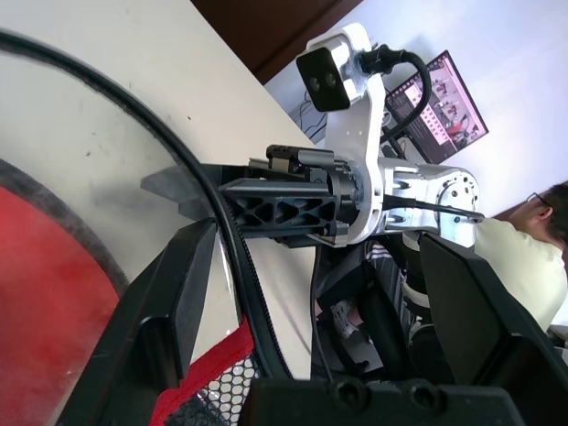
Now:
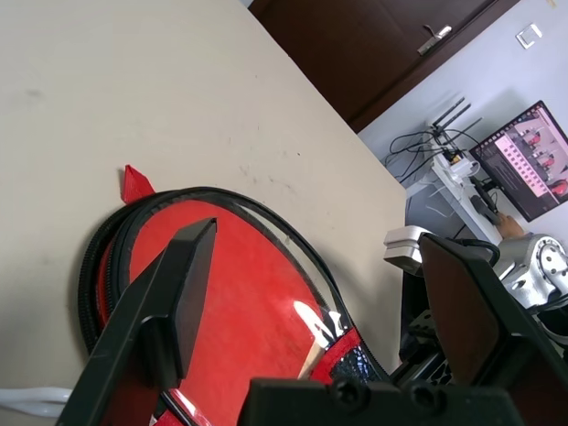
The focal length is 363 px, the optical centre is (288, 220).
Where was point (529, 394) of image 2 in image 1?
on the gripper
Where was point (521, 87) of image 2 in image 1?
[430, 33]
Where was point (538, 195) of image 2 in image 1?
[440, 143]
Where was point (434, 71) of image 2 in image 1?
[348, 12]
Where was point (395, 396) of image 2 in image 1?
on the gripper
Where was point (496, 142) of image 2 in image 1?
[405, 91]
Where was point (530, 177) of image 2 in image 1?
[435, 126]
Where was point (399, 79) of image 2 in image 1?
[312, 19]
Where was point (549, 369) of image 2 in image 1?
on the gripper
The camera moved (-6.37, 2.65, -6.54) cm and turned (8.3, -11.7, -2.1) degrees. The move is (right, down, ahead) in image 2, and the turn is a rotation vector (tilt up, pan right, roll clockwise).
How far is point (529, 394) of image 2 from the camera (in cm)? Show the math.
In image 1: it moves with the camera, so can't triangulate
Estimated depth ≈ 7.6 cm
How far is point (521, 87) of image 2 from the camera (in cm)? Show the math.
In image 1: (430, 33)
Lens distortion: small
Corrected for the turn = (430, 33) rotated by (-8.3, 11.7, 2.1) degrees = (518, 86)
Parallax in x = 518 − 521 = -3 px, too small to triangulate
Estimated depth ≈ 186.2 cm
